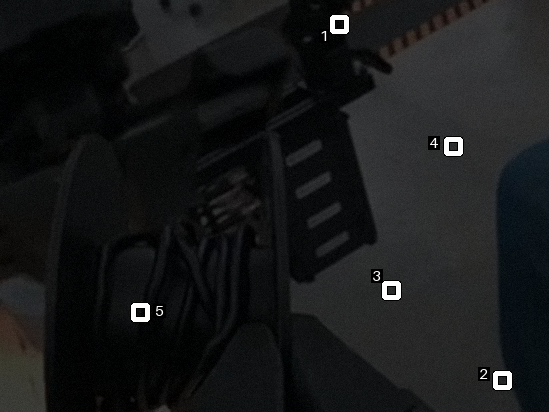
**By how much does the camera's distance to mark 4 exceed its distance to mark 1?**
4.0 ft

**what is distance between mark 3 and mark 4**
1.9 ft

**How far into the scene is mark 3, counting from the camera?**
5.2 ft

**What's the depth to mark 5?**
0.4 ft

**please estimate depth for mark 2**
4.3 ft

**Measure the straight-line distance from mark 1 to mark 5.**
2.2 ft

